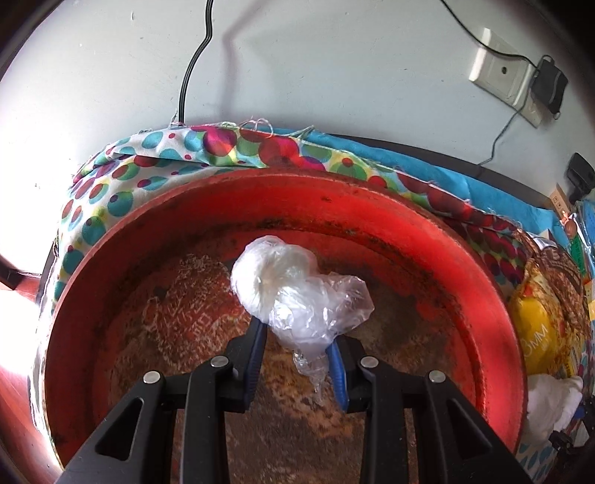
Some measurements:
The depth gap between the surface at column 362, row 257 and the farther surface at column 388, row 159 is 2.9cm.
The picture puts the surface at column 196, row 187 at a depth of 13.1cm.
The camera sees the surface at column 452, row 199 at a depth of 15.9cm.
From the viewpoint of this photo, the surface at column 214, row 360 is 7.4cm away.
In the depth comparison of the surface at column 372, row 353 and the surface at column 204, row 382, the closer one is the surface at column 204, row 382.
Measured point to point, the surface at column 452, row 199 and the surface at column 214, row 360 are 20.8cm apart.
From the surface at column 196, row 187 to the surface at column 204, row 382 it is 11.4cm.
